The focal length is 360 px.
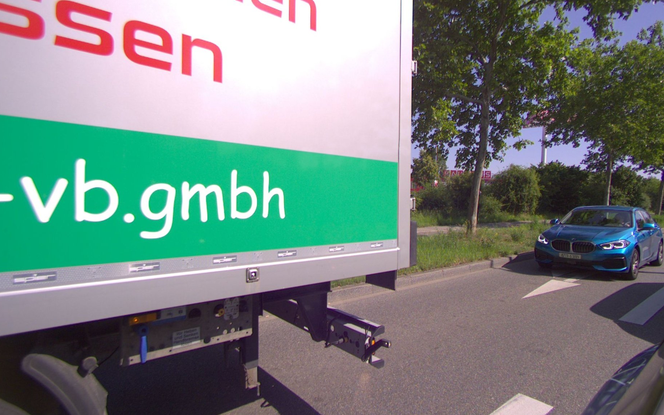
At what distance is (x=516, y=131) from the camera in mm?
13566

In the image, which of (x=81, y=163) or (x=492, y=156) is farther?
(x=492, y=156)

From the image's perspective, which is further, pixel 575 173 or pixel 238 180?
pixel 575 173

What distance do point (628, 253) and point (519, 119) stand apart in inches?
259

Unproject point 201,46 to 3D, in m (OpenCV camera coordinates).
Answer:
(-0.50, -0.60, 1.37)

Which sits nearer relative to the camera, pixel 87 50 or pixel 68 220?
pixel 87 50

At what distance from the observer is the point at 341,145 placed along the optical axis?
1820 millimetres

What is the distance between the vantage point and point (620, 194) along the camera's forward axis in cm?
4804

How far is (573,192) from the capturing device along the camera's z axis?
3372cm

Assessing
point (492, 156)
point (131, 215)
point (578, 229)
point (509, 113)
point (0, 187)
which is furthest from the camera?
point (492, 156)

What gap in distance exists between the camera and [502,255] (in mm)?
9009

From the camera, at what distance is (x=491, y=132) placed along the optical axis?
13.6 metres

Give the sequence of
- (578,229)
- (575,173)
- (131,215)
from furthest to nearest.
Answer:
(575,173) → (578,229) → (131,215)

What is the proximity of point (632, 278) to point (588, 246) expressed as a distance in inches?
39.8

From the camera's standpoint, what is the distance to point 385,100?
210cm

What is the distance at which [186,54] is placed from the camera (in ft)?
4.42

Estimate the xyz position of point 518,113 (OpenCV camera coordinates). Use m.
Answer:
(6.91, -3.35, 13.24)

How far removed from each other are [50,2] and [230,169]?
2.54 ft

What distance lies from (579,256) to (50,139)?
864cm

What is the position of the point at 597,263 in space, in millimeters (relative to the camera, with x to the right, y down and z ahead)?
(5253, 1072, 7105)

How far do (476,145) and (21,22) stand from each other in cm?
1430

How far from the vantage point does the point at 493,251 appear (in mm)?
8835

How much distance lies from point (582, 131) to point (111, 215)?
2810 cm
